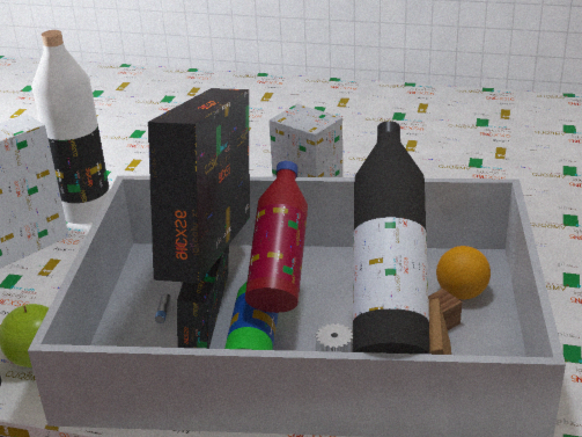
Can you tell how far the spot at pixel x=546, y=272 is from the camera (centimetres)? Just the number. 128.8
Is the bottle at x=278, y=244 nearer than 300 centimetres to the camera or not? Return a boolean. True
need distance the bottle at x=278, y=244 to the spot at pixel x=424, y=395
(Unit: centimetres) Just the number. 26.9
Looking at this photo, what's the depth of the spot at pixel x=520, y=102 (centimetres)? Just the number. 177.3
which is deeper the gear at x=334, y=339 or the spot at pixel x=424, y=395 gear at x=334, y=339
